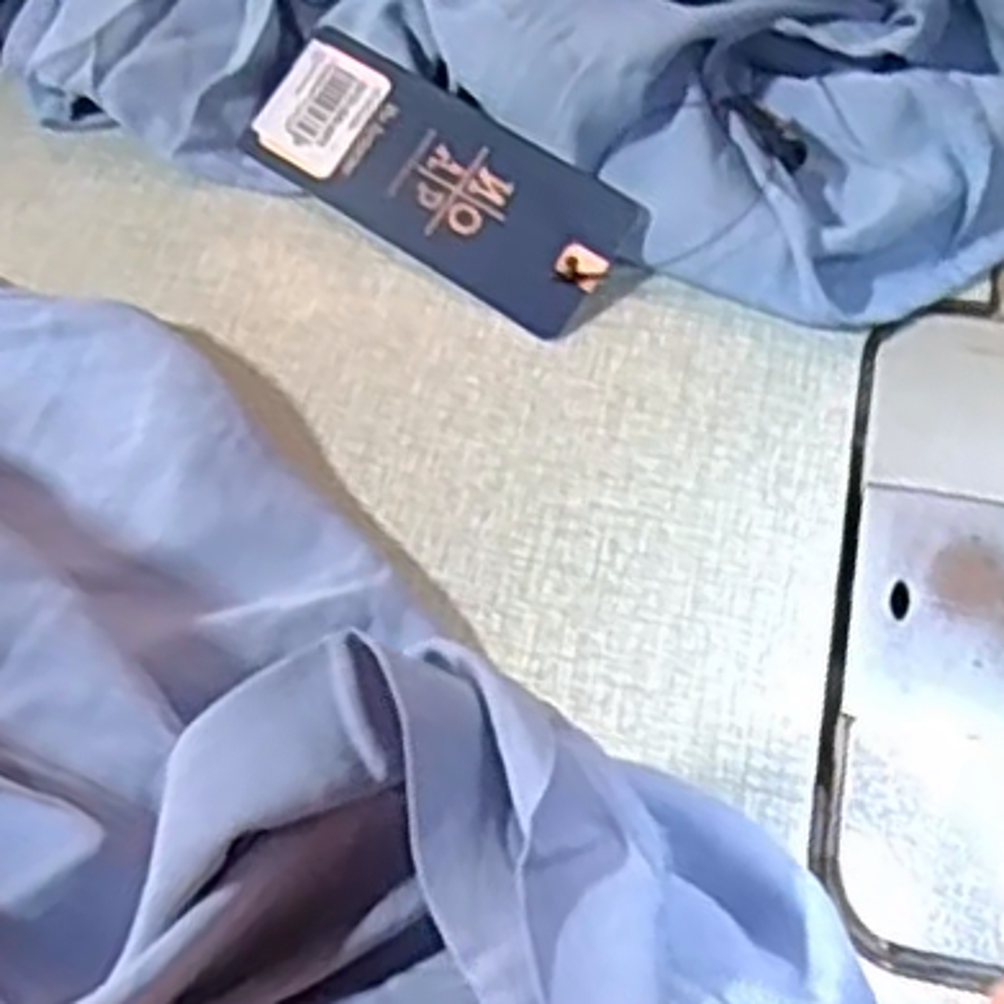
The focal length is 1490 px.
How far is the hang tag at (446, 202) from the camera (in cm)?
42.2
